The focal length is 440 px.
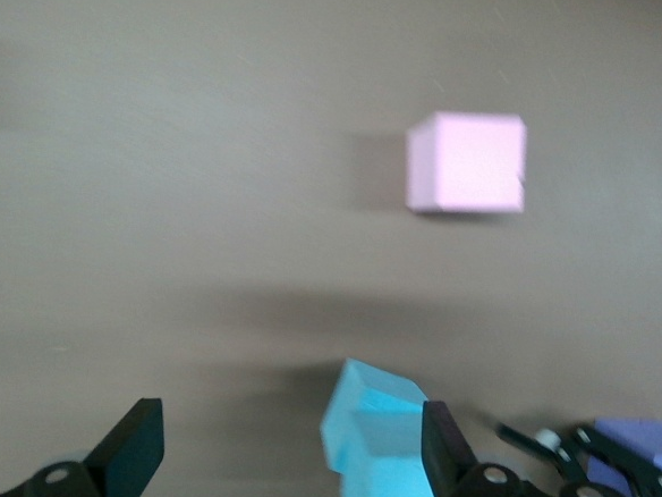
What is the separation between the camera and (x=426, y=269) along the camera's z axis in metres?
0.363

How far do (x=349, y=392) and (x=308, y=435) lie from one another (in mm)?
64

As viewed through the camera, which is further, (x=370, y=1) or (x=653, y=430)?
(x=653, y=430)

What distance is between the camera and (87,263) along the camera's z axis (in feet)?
1.063

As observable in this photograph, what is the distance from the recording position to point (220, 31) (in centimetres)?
32.3

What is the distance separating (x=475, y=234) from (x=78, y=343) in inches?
12.79

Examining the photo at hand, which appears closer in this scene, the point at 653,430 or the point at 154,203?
the point at 154,203

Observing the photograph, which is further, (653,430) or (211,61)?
(653,430)

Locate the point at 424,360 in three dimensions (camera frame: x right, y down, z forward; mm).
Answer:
(78, 93, 370)

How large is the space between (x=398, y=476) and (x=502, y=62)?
0.317 meters

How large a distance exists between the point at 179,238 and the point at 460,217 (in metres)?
0.225

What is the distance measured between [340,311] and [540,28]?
28.3 centimetres

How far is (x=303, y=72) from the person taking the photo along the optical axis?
335 mm

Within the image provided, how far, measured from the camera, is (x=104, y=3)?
310 mm

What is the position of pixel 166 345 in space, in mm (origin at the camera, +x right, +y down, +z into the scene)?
(-128, 75, 338)

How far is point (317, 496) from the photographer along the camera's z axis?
36.7 centimetres

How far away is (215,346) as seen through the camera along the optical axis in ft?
1.127

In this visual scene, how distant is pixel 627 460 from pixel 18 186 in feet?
1.560

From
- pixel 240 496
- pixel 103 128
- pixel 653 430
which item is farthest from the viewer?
pixel 653 430

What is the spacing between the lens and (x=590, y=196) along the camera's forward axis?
1.243ft

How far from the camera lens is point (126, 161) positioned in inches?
12.67

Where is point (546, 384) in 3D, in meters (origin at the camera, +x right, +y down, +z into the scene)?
(0.190, 0.119, 0.388)

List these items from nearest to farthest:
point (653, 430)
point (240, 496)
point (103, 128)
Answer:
point (103, 128), point (240, 496), point (653, 430)
